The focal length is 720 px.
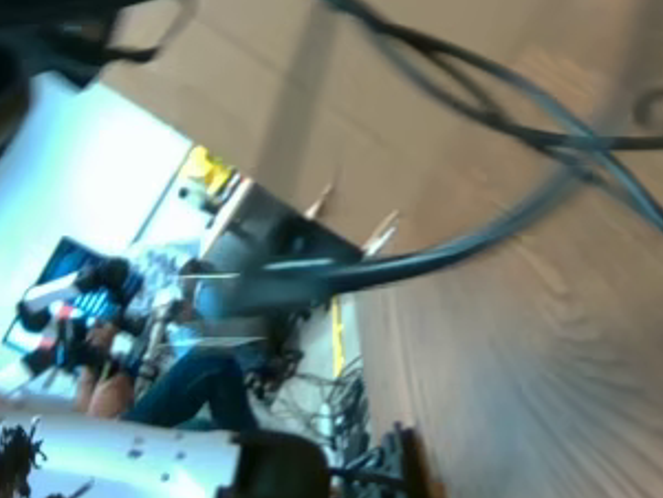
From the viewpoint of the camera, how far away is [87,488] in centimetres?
47.4

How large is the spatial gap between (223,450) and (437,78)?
0.66 meters

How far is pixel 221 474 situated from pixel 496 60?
71.8cm

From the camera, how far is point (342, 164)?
102.3 centimetres

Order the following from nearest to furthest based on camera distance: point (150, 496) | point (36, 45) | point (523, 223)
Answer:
point (36, 45) → point (150, 496) → point (523, 223)

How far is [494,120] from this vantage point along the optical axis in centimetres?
91.2

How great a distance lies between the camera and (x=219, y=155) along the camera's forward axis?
3.286 ft

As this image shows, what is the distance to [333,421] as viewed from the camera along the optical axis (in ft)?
9.71

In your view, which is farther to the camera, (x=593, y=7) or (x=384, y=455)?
(x=593, y=7)

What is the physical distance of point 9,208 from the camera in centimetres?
389.5

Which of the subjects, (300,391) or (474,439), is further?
(300,391)

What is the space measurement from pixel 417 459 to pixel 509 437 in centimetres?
12.3

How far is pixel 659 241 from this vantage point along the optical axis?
1.645ft

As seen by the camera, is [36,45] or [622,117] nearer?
[36,45]

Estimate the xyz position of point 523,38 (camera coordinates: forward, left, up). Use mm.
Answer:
(970, -269, 294)

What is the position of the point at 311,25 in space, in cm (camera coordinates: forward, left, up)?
(94.4, 2.5, 29.9)

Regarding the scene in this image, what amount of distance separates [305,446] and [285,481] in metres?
0.04

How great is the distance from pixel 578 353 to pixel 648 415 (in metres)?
0.10

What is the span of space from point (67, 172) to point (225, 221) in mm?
868

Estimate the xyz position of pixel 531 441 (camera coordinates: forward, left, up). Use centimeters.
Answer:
(51.8, -14.6, -13.9)

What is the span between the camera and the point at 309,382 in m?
3.50

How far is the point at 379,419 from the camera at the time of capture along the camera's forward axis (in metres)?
0.76

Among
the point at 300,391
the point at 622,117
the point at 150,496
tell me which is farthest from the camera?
the point at 300,391
